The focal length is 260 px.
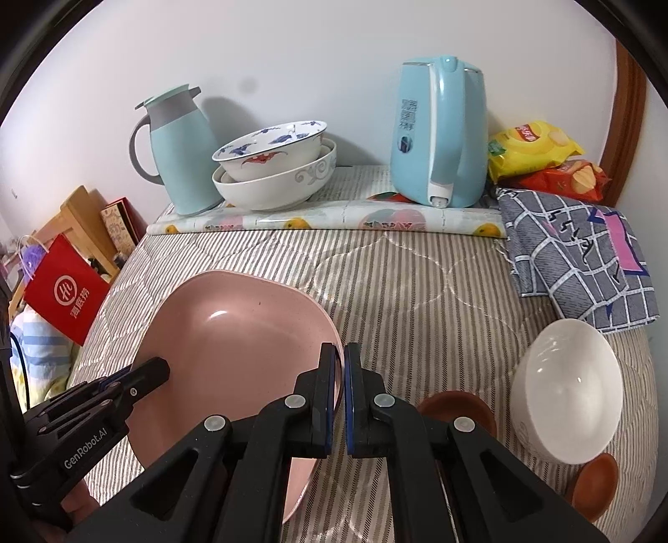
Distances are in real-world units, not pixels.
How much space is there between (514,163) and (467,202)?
109 mm

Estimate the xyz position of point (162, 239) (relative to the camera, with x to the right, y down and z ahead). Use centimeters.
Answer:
(-33.1, -8.4, 39.4)

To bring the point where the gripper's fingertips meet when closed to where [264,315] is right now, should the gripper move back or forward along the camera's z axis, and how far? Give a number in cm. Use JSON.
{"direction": "forward", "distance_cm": 2.5}

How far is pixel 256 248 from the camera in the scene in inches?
13.12

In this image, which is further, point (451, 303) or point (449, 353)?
point (451, 303)

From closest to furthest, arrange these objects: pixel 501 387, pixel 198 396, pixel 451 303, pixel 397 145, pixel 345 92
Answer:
pixel 198 396
pixel 501 387
pixel 451 303
pixel 397 145
pixel 345 92

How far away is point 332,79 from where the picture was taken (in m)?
0.328

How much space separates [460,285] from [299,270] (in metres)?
0.184

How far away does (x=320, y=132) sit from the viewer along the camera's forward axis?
0.987 feet

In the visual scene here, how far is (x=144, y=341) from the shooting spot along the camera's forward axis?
0.133 m

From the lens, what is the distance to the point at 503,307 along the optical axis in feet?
0.763

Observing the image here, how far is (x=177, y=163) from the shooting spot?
336mm

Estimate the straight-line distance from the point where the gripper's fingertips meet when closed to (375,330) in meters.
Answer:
0.117

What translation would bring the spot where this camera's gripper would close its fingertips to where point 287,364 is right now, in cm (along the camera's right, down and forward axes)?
(-3.1, 1.0, 1.4)

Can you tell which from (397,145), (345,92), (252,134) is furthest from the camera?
(252,134)

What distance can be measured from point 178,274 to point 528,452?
0.474 meters

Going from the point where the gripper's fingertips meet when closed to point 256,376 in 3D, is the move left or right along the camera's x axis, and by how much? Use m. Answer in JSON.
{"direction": "left", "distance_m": 0.050}

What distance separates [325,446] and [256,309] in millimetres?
109

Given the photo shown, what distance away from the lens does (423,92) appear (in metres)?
0.226

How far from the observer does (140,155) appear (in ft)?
1.471

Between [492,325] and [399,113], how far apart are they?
279 millimetres

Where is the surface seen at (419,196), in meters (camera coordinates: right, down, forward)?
(0.108, -0.118, 0.319)

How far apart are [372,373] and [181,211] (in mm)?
473

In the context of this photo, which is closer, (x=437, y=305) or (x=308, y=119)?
(x=437, y=305)

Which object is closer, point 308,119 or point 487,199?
point 487,199

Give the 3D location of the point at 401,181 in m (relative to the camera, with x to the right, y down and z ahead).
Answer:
(0.088, -0.144, 0.332)

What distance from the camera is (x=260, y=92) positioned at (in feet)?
1.153
